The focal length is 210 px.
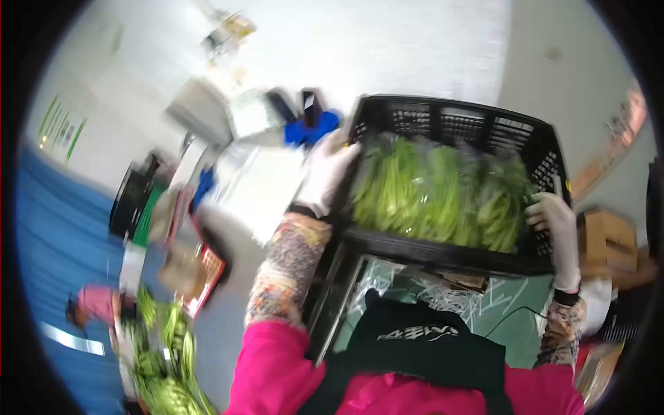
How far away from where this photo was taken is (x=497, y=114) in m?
0.41

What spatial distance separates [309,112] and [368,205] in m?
0.41

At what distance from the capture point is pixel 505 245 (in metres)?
0.41

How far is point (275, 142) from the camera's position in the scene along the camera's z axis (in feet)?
2.67

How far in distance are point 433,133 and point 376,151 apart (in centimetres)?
19.0

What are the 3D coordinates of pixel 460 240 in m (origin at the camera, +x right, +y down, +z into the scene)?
(0.311, 0.076, 0.472)

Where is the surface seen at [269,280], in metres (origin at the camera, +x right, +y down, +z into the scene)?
(-0.102, 0.105, 0.293)

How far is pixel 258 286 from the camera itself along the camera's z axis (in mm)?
295

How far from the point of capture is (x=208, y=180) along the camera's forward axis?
887mm

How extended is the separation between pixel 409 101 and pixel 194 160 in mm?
1168

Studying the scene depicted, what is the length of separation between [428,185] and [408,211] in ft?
0.33

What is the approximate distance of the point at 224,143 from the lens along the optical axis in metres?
0.95

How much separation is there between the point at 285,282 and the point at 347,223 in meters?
0.30

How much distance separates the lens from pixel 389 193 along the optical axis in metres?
0.56

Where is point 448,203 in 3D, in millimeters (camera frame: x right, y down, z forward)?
(294, -20, 512)

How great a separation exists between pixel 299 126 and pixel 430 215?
568 mm

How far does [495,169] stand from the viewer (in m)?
0.47

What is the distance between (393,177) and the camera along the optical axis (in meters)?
0.58

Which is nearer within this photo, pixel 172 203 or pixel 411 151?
pixel 411 151
